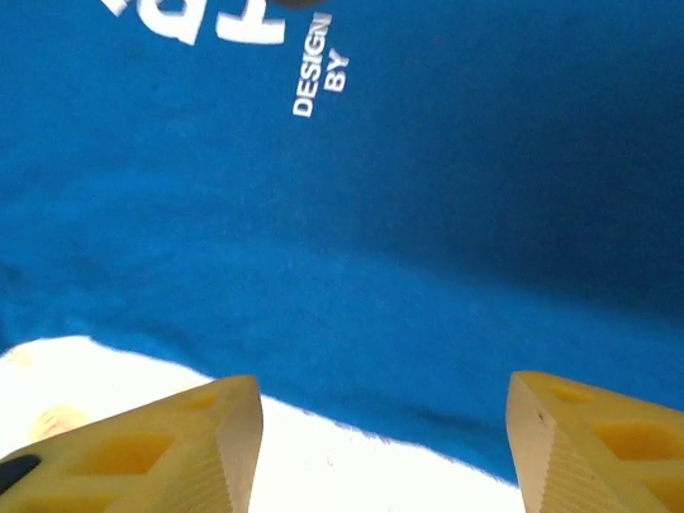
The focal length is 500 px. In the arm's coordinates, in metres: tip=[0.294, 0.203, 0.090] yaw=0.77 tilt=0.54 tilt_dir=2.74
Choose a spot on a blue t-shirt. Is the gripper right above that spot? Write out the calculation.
Blue t-shirt: at (379, 158)
Going straight down, the gripper lands at: (431, 328)
Error right in the image ≈ -0.016 m
Error up in the image ≈ 0.056 m
Image right, in the arm's axes = (cos(yaw), sin(yaw)) = (cos(0.77), sin(0.77)) = (0.718, 0.696)
Image up, in the arm's axes = (-sin(yaw), cos(yaw)) = (-0.696, 0.718)
Move = error right * image right + error up * image up = -0.016 * (0.718, 0.696) + 0.056 * (-0.696, 0.718) = (-0.050, 0.029) m
Goal = tip + move = (0.294, 0.203) + (-0.050, 0.029) = (0.244, 0.232) m
Distance to move = sqrt((-0.050)^2 + 0.029^2) = 0.058 m
Lined up (within 0.02 m)? 0.058 >= 0.02, so no
